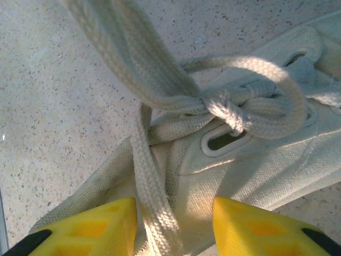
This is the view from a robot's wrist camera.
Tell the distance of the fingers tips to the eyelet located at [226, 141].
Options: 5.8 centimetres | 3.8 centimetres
3.8 centimetres
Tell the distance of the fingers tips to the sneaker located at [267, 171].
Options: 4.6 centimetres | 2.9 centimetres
4.6 centimetres
